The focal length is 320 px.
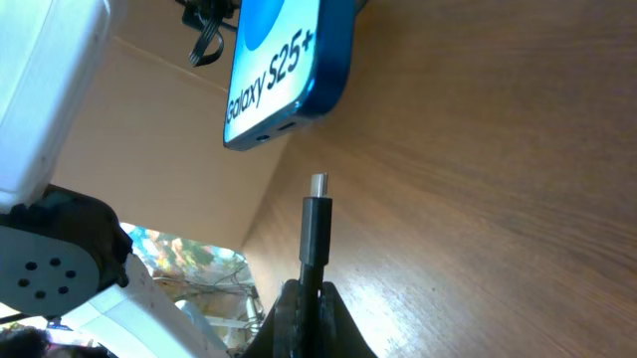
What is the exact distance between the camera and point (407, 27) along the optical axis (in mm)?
574

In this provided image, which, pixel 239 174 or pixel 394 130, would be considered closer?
pixel 394 130

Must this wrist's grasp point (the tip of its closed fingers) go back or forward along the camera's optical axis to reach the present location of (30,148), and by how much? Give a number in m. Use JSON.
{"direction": "forward", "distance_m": 0.125}

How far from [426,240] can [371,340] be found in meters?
0.147

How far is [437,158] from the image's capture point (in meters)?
0.414

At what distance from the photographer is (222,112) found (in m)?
0.819

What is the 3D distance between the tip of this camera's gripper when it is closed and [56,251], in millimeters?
224

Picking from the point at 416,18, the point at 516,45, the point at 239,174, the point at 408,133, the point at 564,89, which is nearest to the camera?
the point at 564,89

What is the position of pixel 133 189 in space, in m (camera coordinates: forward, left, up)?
(0.802, 0.454, -0.029)

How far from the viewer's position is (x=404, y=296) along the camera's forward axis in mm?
385

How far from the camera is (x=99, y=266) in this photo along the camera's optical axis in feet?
0.804

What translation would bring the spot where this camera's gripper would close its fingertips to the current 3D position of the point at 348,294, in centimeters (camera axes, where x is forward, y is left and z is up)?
(37.6, -4.9, -13.6)

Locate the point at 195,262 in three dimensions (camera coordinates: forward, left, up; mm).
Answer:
(2192, 817, -574)

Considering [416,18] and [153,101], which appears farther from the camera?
[153,101]

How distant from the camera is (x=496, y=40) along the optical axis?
1.301 feet

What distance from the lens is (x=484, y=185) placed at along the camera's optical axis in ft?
1.134

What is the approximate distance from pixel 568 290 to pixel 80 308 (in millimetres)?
387

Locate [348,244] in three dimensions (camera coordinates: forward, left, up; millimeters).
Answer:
(510, -52, -105)

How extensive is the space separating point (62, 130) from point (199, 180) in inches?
24.46

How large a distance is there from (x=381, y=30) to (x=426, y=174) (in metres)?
0.370

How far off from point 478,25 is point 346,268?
0.390m

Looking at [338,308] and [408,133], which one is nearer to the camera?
[338,308]

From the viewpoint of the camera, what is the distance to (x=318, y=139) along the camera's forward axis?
72.4cm

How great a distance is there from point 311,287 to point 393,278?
1.152ft

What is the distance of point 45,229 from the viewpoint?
0.226 m

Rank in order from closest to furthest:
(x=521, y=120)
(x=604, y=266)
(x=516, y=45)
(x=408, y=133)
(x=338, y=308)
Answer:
(x=338, y=308), (x=604, y=266), (x=521, y=120), (x=516, y=45), (x=408, y=133)

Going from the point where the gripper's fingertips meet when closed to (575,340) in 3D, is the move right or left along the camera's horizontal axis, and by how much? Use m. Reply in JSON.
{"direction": "right", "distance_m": 0.195}
